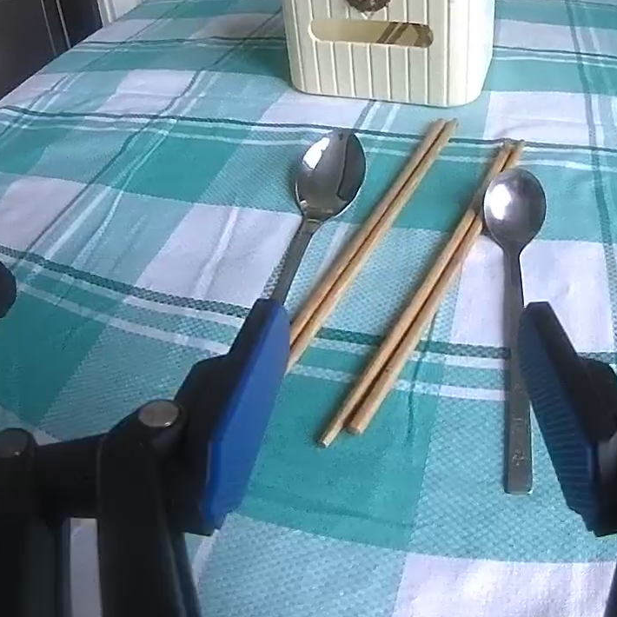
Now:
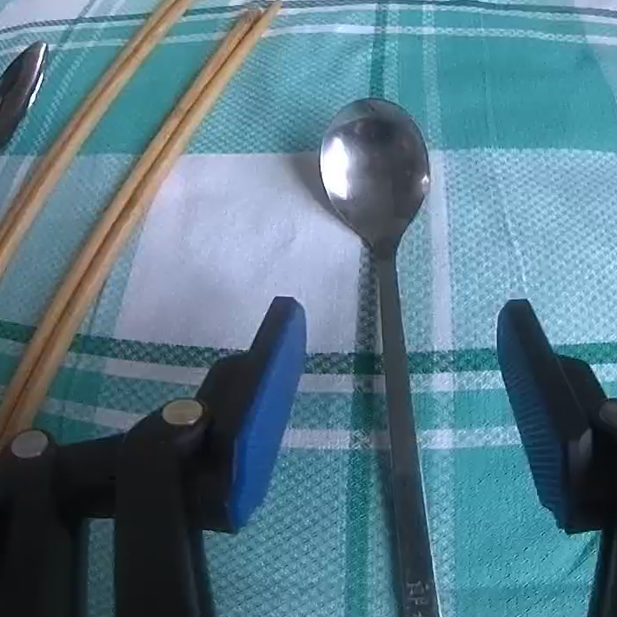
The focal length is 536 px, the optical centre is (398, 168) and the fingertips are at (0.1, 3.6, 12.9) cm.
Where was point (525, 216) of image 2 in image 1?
out of view
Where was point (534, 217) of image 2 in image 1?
out of view
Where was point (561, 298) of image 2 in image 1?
out of view
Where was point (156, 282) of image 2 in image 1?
[478, 310]
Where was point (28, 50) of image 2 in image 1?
[339, 147]
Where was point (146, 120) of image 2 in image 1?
[446, 211]
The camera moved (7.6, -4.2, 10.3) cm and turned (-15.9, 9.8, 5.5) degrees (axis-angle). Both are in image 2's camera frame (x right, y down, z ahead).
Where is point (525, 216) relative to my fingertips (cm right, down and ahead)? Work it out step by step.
Same point in image 1: out of view, so can't triangulate
Depth by eye: about 17.6 cm
Right of the camera = (x - centre x) * depth / focal length = (525 - 398) * 17.6 / 536 = 4.2 cm
Down from the camera = (y - centre y) * depth / focal length = (216 - 168) * 17.6 / 536 = 1.6 cm
From the fingertips = (right, down, depth) - fingertips = (4.2, 1.6, 17.6) - (0.1, 3.6, 12.9) = (4.1, -2.0, 4.7) cm
Between the fingers? no
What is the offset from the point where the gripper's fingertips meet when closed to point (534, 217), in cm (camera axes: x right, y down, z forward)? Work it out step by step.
Same point in image 1: out of view, so can't triangulate
Depth by eye: about 17.6 cm
Right of the camera: about 4.6 cm
Down from the camera: about 1.7 cm
From the fingertips = (right, down, depth) - fingertips = (4.6, 1.7, 17.6) - (0.1, 3.6, 12.9) = (4.5, -1.9, 4.7) cm
Between the fingers? no
